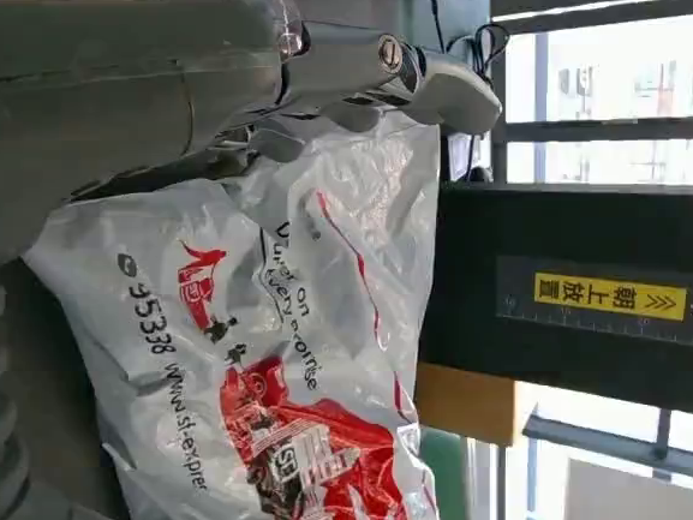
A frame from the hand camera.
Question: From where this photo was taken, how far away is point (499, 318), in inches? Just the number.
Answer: 13.3

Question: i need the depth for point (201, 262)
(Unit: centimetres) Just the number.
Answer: 15.3

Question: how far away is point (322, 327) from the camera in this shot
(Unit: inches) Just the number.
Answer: 7.4

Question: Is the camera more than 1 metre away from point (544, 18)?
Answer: yes

